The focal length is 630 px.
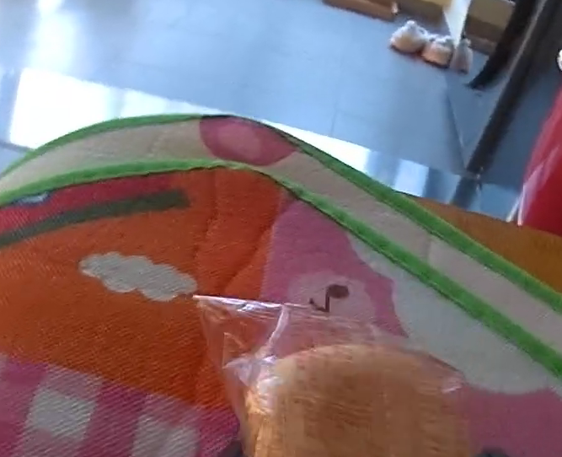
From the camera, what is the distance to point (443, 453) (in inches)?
4.79

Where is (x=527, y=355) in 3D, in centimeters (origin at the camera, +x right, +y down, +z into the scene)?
(9.2, 4.6, 21.8)

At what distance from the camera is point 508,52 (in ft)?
4.421

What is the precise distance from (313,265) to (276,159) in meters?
0.071

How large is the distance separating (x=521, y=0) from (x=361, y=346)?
4.457ft

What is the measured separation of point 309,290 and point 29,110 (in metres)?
1.348

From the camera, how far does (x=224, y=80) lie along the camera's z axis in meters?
1.687

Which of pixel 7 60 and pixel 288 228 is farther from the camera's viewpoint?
pixel 7 60

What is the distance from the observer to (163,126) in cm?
29.0

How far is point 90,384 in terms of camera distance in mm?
168

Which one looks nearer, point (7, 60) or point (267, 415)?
point (267, 415)

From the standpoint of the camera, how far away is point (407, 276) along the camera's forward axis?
0.777 ft

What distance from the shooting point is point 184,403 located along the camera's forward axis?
170 mm

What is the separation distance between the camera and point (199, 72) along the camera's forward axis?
5.554ft

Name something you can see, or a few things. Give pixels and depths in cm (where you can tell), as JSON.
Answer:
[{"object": "clear-wrapped bread bun", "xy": [353, 427]}, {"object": "colourful play mat", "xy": [24, 359], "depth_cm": 17.0}]

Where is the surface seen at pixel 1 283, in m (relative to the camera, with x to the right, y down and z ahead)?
(-0.093, 0.016, 0.193)

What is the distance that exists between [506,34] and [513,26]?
2.7cm

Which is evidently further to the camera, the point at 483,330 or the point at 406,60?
the point at 406,60
